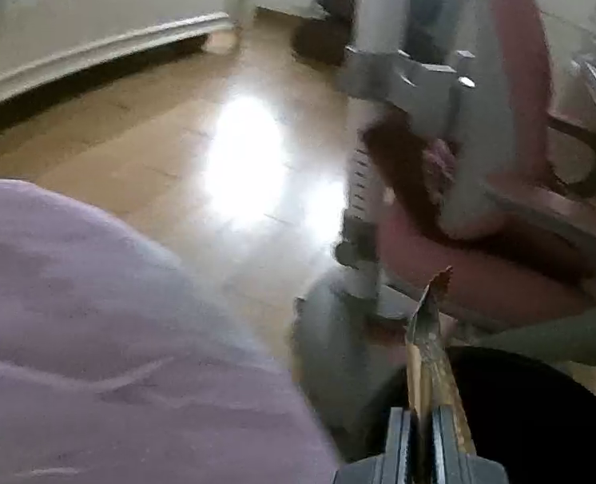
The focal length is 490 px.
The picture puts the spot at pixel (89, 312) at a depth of 0.231 meters.
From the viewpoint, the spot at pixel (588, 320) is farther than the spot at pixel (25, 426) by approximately 0.285 meters.
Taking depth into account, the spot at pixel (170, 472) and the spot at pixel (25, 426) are 0.071 meters apart.
